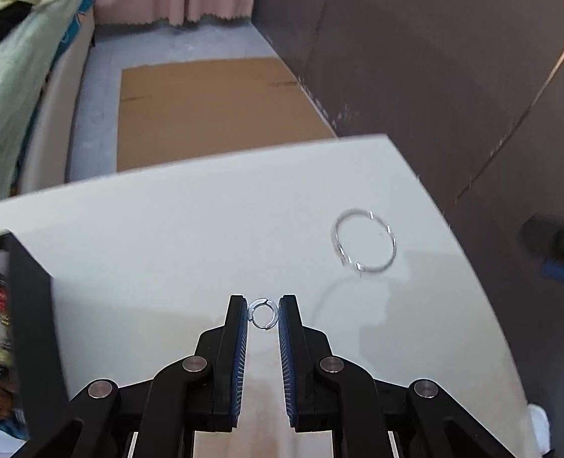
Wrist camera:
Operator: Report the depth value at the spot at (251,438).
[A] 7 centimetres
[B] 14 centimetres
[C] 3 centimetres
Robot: B
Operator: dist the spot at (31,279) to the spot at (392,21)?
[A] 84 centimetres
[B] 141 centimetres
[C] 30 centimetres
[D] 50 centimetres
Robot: A
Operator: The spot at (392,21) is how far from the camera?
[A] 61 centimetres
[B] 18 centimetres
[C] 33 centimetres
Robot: A
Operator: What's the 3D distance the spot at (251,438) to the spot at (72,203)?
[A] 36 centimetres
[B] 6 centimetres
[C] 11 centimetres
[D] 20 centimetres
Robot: D
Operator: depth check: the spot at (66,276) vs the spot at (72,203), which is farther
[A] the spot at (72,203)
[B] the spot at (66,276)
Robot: A
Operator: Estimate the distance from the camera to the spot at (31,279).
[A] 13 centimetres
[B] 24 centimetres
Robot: A
